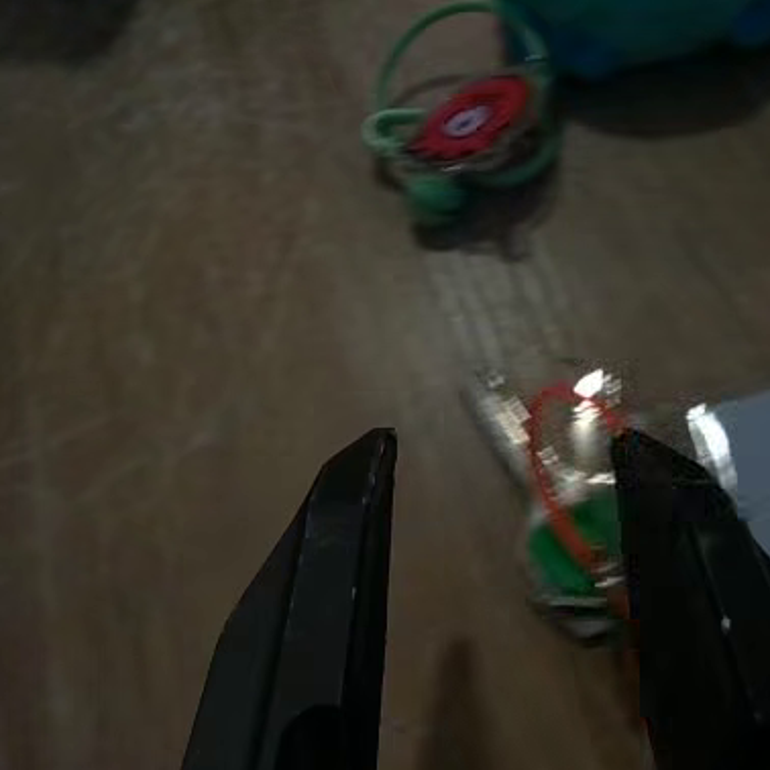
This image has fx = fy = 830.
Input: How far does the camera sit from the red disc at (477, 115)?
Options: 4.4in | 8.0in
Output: 8.0in
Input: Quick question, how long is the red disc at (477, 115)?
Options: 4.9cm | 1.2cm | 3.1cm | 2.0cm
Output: 3.1cm
